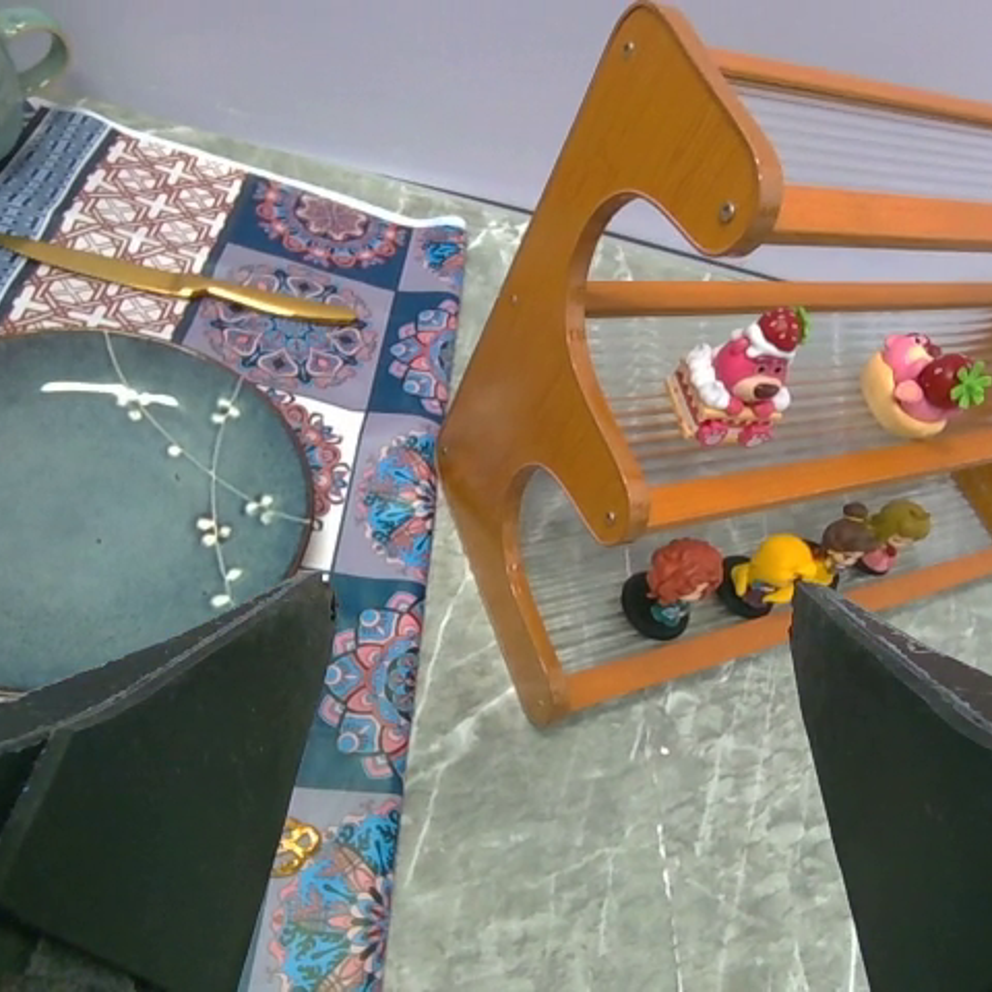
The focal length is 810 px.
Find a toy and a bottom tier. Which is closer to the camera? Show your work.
Toy: at (685, 573), depth ≈ 46.3 cm
Bottom tier: at (988, 532), depth ≈ 71.6 cm
Depths: 46.3 < 71.6
Closer: toy
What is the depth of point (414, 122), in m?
0.611
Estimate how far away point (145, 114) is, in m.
0.578
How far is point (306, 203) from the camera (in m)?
0.594
